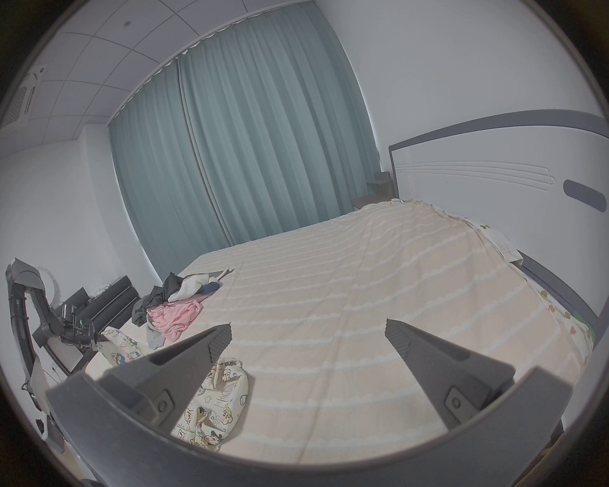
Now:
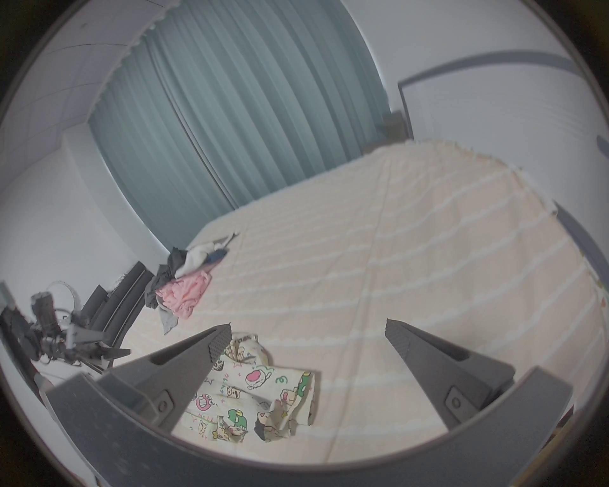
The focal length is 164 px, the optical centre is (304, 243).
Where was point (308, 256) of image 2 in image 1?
[294, 299]
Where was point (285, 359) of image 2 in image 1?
[266, 384]
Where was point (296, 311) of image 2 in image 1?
[279, 345]
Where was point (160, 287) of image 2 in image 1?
[152, 307]
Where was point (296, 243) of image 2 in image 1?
[285, 287]
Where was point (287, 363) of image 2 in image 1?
[268, 387]
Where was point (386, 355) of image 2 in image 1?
[350, 383]
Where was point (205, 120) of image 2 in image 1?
[216, 158]
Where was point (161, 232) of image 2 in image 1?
[154, 252]
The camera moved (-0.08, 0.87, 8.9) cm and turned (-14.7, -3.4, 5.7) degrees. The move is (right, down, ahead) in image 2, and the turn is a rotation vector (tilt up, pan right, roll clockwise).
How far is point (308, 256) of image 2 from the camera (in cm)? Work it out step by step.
In image 1: (294, 299)
Lens distortion: small
With the camera's turn undone = (294, 299) rotated by (14.7, 3.4, -5.7) degrees = (307, 255)
Shift in x = 307 - 308 = -1 px, too small to triangulate
Estimated depth ≈ 48.6 cm
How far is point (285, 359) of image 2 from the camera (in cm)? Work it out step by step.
In image 1: (266, 384)
Lens distortion: too large to triangulate
Estimated depth ≈ 27.3 cm
